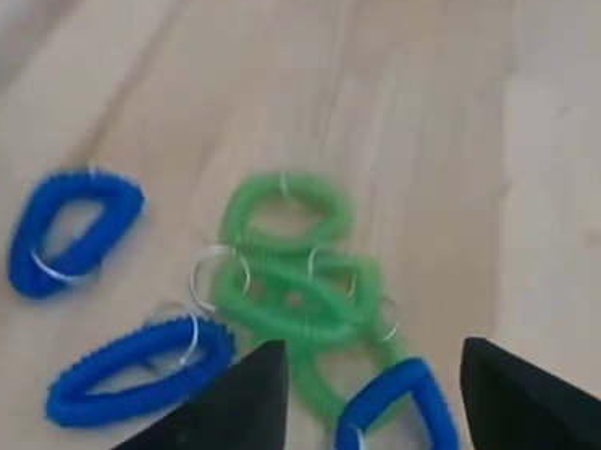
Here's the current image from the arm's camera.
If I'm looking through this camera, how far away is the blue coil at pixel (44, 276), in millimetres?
187 mm
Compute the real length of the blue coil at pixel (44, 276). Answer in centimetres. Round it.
6 cm
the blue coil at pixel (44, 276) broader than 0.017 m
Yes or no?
Yes
